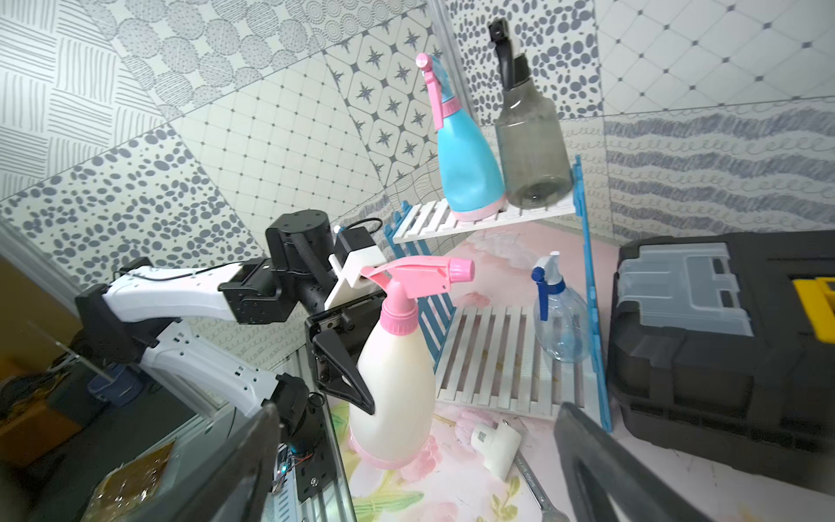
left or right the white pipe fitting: right
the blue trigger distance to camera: 44.2cm
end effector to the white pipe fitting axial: 19.4cm
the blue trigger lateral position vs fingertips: right: 22.2cm
